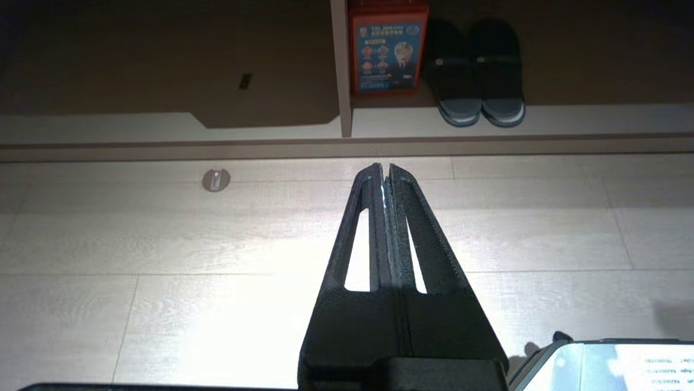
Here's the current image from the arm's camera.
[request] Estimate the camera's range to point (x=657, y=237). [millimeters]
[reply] 728 millimeters or so.
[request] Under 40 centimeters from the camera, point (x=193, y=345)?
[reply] Nope.
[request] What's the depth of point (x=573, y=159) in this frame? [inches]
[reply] Somewhere near 31.7 inches.
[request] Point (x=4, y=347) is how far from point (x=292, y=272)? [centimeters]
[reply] Straight line: 51.7 centimeters.
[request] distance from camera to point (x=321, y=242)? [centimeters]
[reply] Around 74.6 centimeters.
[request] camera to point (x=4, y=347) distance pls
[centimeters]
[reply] 67.8 centimeters or so.
